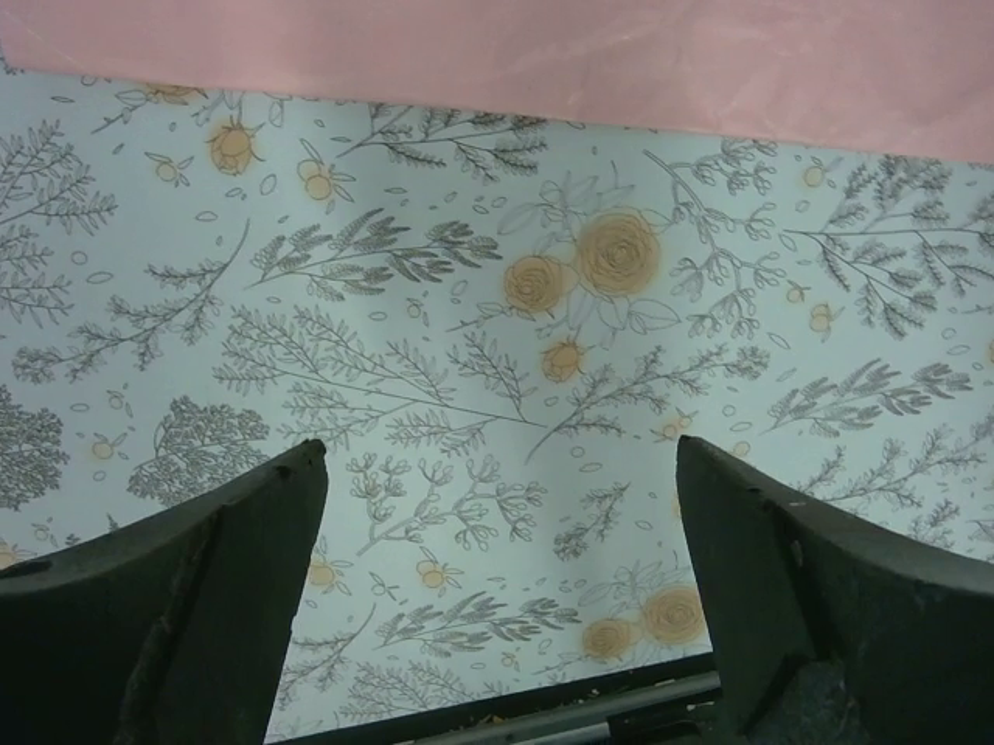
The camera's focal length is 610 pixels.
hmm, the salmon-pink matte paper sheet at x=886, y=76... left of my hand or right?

Right.

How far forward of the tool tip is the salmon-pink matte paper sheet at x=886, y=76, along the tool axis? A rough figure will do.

19 cm.

